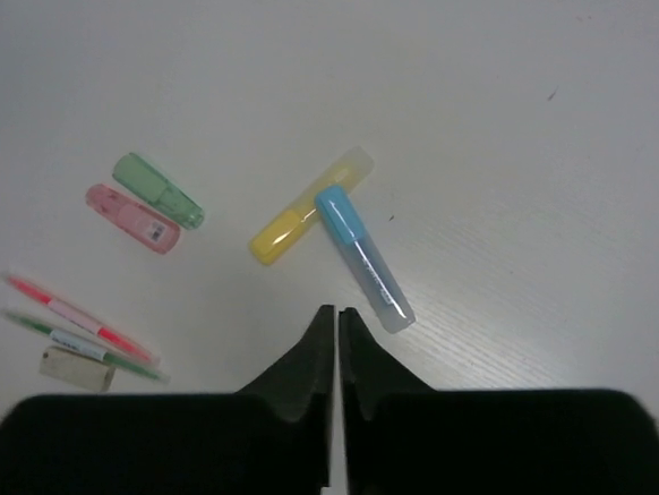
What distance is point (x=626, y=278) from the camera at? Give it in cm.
32.0 cm
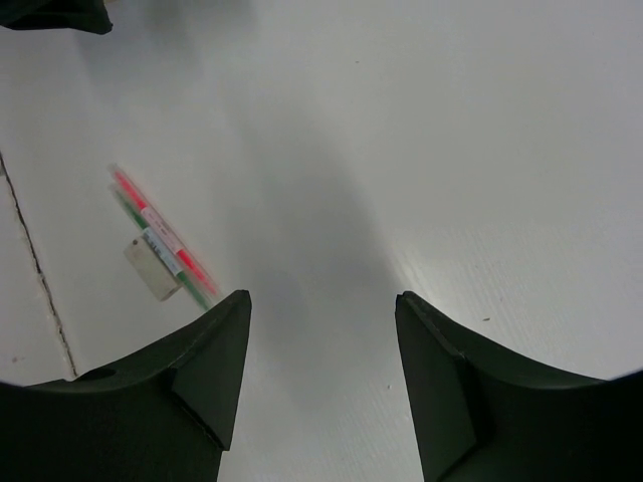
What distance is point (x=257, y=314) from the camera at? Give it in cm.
31.6 cm
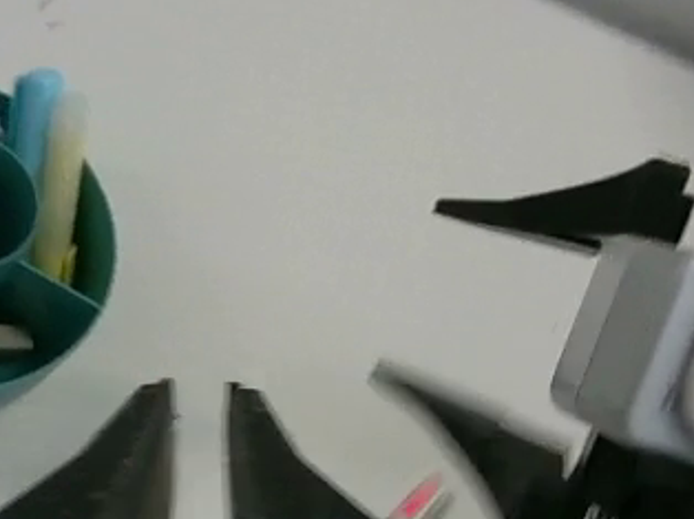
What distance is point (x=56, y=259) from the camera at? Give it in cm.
39.0 cm
